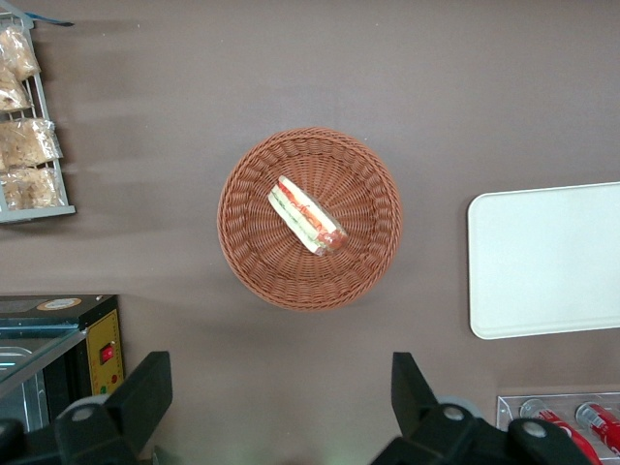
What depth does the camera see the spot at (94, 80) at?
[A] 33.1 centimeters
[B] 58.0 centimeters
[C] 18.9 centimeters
B
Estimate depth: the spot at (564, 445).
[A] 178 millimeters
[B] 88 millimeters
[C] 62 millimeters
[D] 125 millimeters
B
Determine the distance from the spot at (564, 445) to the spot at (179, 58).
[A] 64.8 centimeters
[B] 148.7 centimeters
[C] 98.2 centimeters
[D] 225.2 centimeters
A
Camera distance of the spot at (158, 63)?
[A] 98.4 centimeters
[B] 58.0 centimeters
B
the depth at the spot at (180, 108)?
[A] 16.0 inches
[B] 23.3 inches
B
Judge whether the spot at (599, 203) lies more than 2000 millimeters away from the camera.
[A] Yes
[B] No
B
